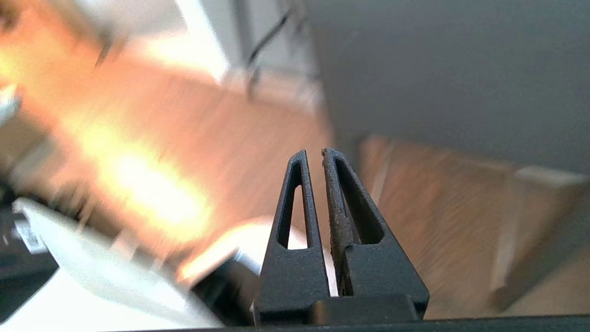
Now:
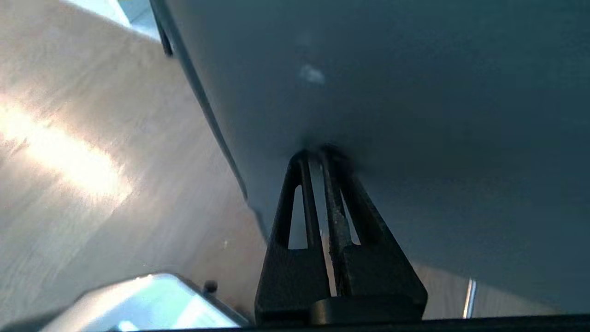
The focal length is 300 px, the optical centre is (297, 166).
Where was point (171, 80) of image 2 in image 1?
[255, 116]
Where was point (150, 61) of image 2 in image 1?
[240, 104]
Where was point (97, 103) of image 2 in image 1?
[203, 137]
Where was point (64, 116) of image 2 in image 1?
[181, 147]
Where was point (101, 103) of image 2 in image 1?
[206, 136]
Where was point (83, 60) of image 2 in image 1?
[193, 108]
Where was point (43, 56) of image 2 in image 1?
[166, 109]
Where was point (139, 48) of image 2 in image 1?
[231, 96]
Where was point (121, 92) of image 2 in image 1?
[220, 128]
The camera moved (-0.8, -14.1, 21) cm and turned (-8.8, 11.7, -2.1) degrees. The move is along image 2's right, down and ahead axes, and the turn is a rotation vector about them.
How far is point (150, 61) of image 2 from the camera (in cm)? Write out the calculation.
Match in image 1: (240, 104)
Lens distortion: small
Without the rotation = (240, 104) rotated by (8.8, -11.7, 2.1) degrees = (172, 45)
Disparity in x = 172 − 150 = 22 px
Pixels from centre = 172 − 297 = -125 px
Depth = (focal length × move right − pixels from centre × move ahead) ÷ disparity = (300 × (-0.8) − (-125) × 21) ÷ 22 = (-240 − (-2625)) ÷ 22 = 2385 ÷ 22 = 108.4 cm
